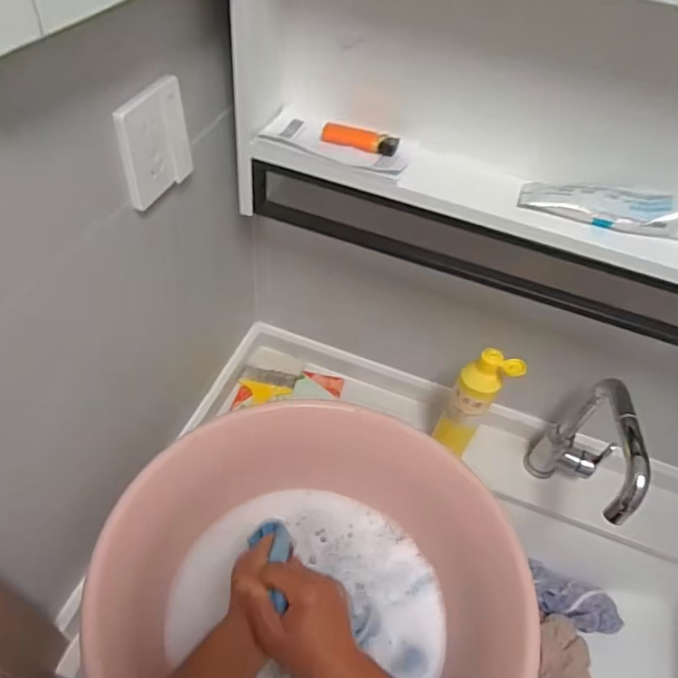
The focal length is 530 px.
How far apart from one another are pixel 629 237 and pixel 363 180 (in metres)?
0.266

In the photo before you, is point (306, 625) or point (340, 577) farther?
point (340, 577)

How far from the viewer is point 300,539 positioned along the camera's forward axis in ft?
2.104

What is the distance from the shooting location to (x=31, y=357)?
43.8 cm

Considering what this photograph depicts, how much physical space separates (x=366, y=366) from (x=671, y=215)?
474 mm

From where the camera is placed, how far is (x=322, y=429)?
2.065 ft

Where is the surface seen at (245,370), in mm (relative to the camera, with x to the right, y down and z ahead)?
(-161, 58, 882)

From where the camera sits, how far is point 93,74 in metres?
0.424

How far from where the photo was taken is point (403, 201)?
0.574 m

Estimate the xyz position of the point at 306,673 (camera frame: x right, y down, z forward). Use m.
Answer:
(-0.026, 0.268, 0.382)

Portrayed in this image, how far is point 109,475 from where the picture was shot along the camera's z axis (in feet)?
1.762

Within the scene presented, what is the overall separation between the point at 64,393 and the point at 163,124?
258 millimetres

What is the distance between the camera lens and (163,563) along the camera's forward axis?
1.759 ft

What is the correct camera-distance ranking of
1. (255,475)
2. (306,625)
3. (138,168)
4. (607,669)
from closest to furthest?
(306,625) → (138,168) → (255,475) → (607,669)

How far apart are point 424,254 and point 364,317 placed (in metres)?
0.274

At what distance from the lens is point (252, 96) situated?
0.570 metres

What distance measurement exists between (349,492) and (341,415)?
0.326 feet

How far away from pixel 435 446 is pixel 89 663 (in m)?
0.418

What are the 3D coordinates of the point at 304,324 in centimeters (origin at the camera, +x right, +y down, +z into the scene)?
(-6.2, -1.9, 90.0)

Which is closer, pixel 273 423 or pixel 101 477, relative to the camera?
pixel 101 477

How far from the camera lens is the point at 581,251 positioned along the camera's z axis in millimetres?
550

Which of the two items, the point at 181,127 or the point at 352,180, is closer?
the point at 181,127

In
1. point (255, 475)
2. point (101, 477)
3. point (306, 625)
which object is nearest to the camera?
point (306, 625)
